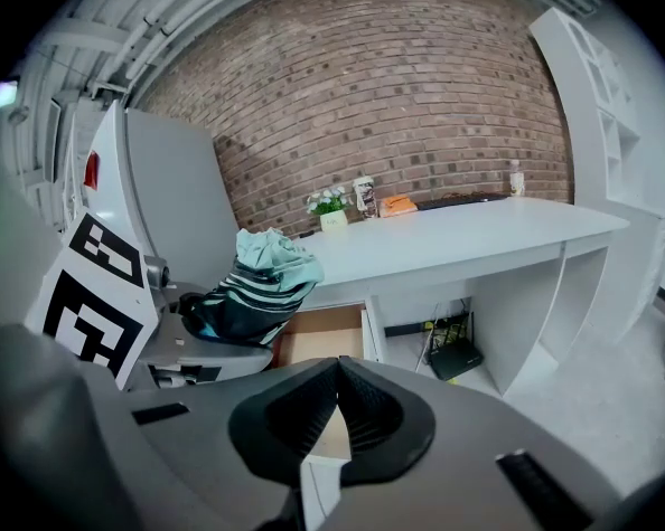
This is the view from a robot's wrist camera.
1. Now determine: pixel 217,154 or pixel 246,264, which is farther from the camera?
Pixel 217,154
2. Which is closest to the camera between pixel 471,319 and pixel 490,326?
Pixel 490,326
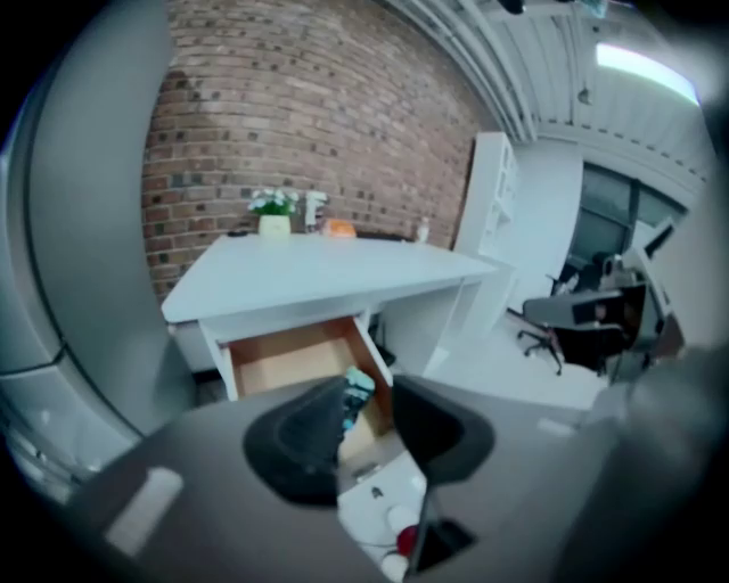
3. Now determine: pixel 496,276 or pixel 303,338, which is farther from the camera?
Pixel 496,276
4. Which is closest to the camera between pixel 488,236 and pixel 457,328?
Pixel 457,328
